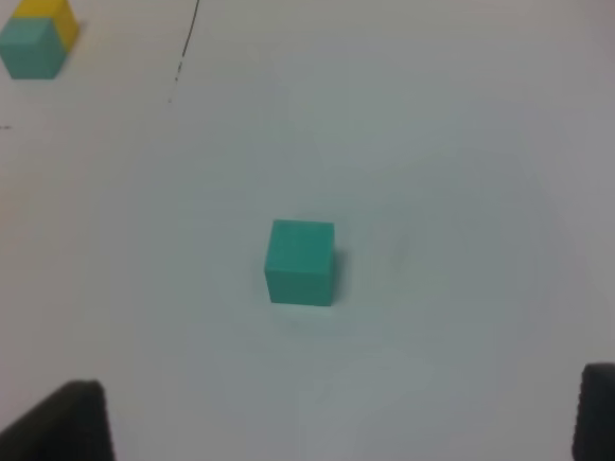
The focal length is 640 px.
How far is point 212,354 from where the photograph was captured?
341 millimetres

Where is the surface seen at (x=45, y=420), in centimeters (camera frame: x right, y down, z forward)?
(-4.0, 2.9, 9.9)

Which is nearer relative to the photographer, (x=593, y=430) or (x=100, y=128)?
(x=593, y=430)

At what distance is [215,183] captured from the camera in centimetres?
42.0

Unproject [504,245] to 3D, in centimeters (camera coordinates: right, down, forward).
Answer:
(11.6, 0.9, 37.9)

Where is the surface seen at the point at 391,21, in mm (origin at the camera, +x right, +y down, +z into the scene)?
(68, -168, 525)

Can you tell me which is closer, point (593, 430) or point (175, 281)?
point (593, 430)

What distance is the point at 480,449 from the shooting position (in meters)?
0.304

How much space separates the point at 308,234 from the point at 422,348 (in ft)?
0.279

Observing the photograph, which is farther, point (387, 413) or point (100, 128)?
point (100, 128)

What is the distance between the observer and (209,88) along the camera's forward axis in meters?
0.481

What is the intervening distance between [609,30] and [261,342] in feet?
1.227

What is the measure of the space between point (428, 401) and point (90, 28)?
405 millimetres

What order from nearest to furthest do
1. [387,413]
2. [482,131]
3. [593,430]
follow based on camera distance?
[593,430]
[387,413]
[482,131]

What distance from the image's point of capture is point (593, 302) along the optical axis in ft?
1.157

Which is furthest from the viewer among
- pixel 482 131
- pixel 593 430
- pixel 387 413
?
pixel 482 131

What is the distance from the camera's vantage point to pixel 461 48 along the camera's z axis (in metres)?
0.499

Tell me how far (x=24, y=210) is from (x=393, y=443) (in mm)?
267

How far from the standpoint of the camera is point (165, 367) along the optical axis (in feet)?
1.108

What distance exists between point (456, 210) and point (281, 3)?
0.846 feet

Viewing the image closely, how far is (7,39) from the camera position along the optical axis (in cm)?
47.8

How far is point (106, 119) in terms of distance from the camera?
464 mm

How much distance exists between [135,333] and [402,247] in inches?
6.26
